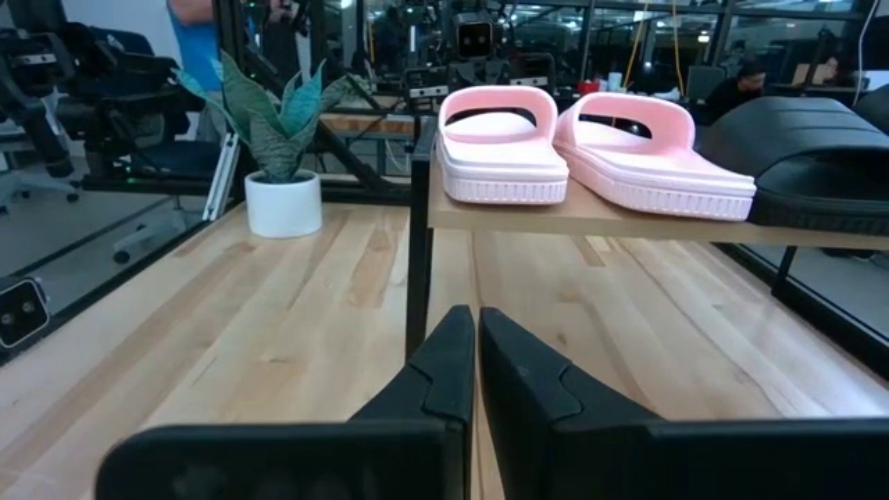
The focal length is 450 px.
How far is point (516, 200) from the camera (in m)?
0.267
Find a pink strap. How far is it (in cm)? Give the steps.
Pixel: (489, 96)
Opposite edges: (439, 114), (556, 114)
Apparent span = 556 - 439 = 117 px
Real span ≈ 9.4 cm
Depth = focal length * real span / apparent span = 450 * 9.4 / 117 = 36.2 cm
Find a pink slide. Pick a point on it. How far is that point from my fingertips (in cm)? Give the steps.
Where the fingertips would meet: pixel (485, 325), depth ≈ 10.9 cm
Pink slide: pixel (643, 172), depth ≈ 26.1 cm
Forward = object depth - fingertip depth = 26.1 - 10.9 = 15.2 cm
Right of the fingertips ≈ 10.6 cm
Down from the fingertips ≈ -6.2 cm
Distance = sqrt(forward^2 + right^2 + down^2) = sqrt(15.2^2 + 10.6^2 + (-6.2)^2) = 19.5 cm
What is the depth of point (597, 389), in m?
0.065
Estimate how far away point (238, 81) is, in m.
0.522
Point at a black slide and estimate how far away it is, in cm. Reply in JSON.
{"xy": [795, 140], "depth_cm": 27.1}
